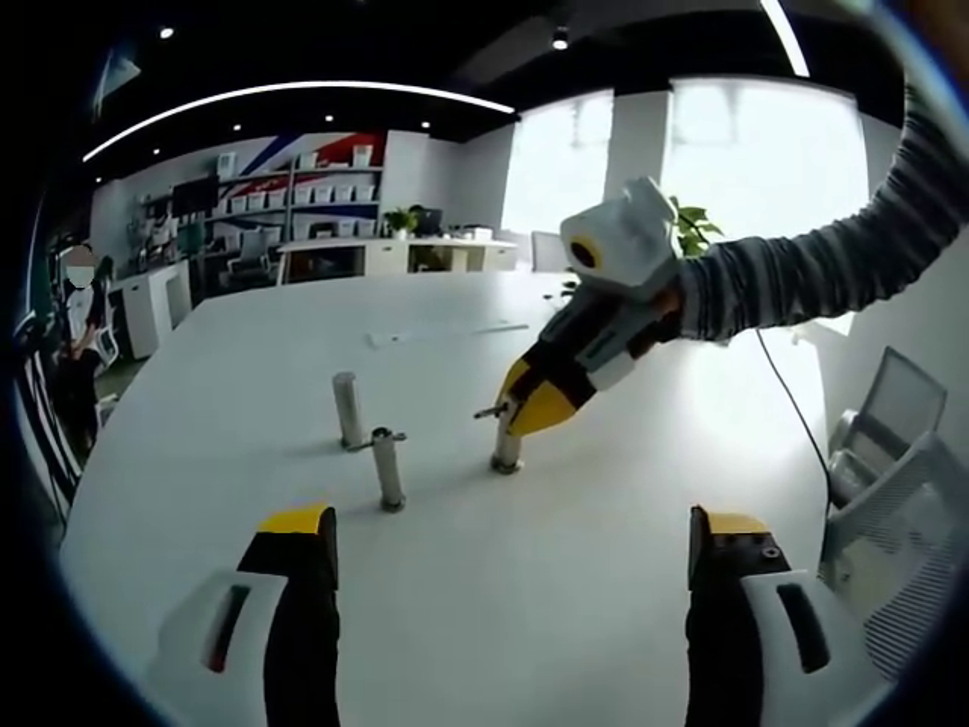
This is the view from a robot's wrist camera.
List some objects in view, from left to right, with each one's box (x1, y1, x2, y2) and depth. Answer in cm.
white storage bin: [294, 185, 312, 204], 358.5 cm
white storage bin: [297, 151, 316, 170], 343.7 cm
white storage bin: [313, 185, 333, 204], 378.1 cm
white storage bin: [336, 220, 356, 238], 425.1 cm
white storage bin: [353, 145, 374, 167], 388.6 cm
white storage bin: [356, 185, 375, 201], 416.8 cm
white storage bin: [357, 220, 375, 238], 443.5 cm
white cabinet: [363, 241, 409, 276], 261.3 cm
green potted plant: [385, 207, 418, 239], 296.7 cm
white office chair: [531, 232, 569, 273], 170.9 cm

